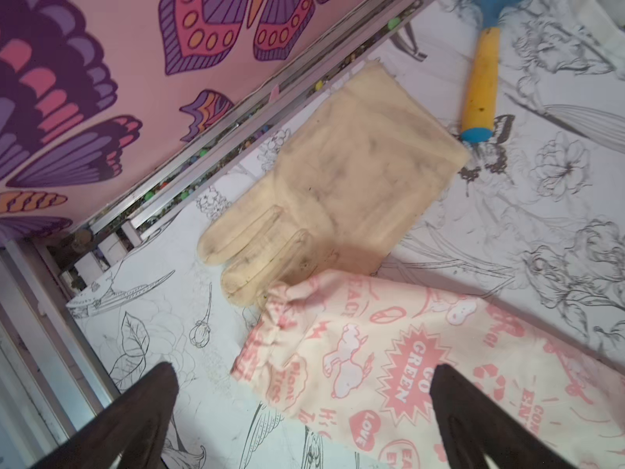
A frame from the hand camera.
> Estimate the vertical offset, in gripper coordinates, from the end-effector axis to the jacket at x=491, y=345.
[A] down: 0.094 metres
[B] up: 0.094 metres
[A] down: 0.094 metres
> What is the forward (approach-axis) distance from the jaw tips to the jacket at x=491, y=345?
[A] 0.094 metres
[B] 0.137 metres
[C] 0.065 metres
[A] 0.094 metres
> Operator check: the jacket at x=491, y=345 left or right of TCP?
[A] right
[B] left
[A] right
